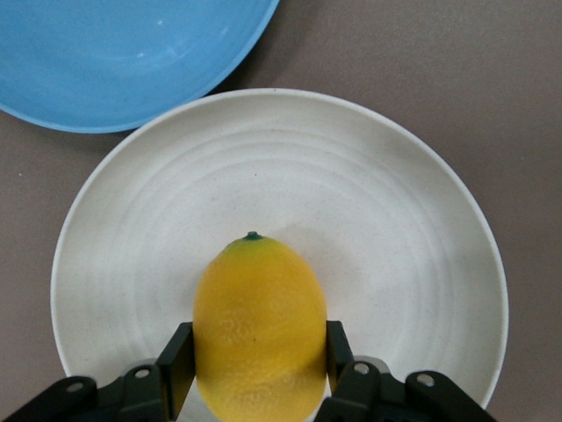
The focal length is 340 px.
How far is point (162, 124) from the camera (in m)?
0.146
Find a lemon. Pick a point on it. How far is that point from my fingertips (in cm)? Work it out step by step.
Where the fingertips would meet: at (260, 336), depth ≈ 16.4 cm
Lemon: at (260, 325), depth ≈ 13.2 cm
Ahead = object depth − fingertip depth = 13.2 − 16.4 = -3.2 cm
Right of the fingertips ≈ 0.2 cm
Down from the fingertips ≈ -1.6 cm
Straight-line distance = √(ahead² + right² + down²) = √((-3.2)² + 0.2² + (-1.6)²) = 3.6 cm
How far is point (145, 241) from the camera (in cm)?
17.7
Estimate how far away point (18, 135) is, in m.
0.195
